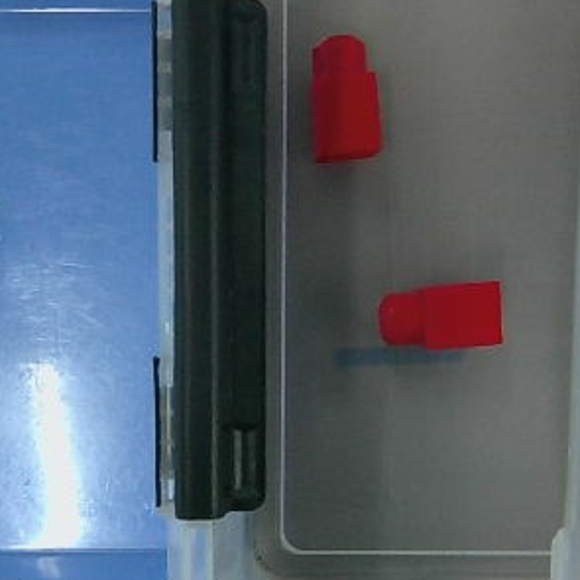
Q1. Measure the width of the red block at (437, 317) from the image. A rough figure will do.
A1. approx. 31 millimetres

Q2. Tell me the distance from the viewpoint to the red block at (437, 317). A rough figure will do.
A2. approx. 443 millimetres

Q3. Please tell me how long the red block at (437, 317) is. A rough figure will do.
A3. approx. 59 millimetres

